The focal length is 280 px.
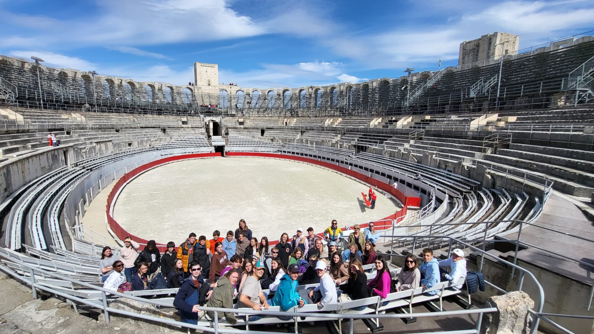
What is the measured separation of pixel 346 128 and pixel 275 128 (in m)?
15.3

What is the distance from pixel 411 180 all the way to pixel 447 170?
2208mm

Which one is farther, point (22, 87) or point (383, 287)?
point (22, 87)

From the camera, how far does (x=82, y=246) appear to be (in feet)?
27.6

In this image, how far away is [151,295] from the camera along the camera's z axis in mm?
5004

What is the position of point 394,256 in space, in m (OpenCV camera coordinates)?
(2.63, 2.41, 7.55)

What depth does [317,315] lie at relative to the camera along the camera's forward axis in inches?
127

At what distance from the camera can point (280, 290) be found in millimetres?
4055

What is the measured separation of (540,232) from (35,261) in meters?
10.5

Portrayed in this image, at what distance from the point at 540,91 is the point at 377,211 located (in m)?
17.6

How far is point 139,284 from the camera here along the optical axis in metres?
4.95

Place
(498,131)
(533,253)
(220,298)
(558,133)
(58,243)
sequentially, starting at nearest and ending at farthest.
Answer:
(220,298)
(533,253)
(58,243)
(558,133)
(498,131)

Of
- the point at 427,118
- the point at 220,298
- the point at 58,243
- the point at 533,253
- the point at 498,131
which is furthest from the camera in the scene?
the point at 427,118

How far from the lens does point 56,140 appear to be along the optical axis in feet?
60.7

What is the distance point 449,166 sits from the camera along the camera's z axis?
689 inches

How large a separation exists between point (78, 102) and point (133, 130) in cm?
1076

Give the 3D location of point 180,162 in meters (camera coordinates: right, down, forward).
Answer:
(-13.15, -0.52, 31.70)

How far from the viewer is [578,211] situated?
792cm

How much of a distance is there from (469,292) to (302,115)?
1974 inches

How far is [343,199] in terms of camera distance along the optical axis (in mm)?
17219

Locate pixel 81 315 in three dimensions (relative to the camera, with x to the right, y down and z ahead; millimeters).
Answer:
(-3000, 2066, 3900)

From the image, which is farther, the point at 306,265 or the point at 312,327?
the point at 306,265

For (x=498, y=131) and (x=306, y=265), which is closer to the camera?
(x=306, y=265)
